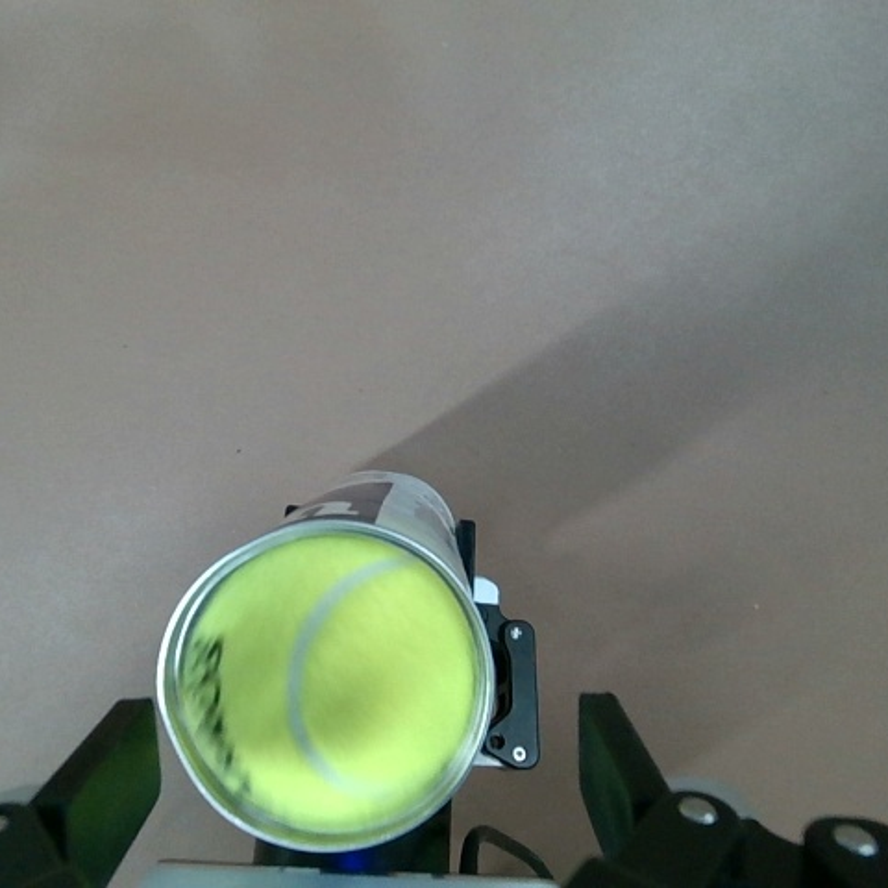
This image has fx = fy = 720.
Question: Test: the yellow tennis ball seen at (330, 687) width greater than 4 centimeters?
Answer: Yes

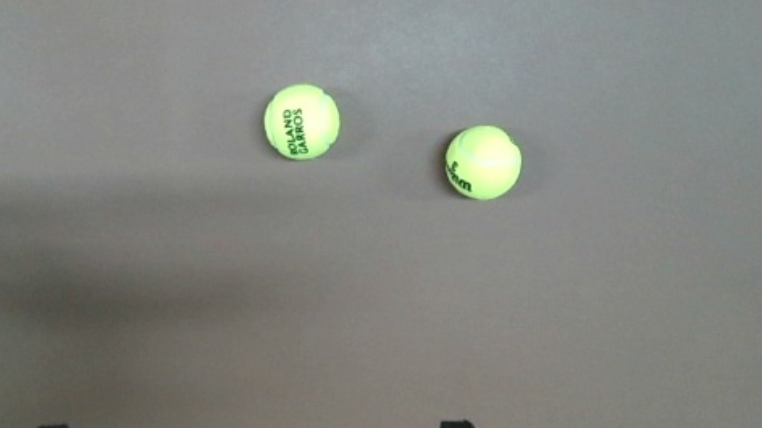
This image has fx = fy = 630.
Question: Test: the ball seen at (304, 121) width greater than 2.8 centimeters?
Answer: Yes

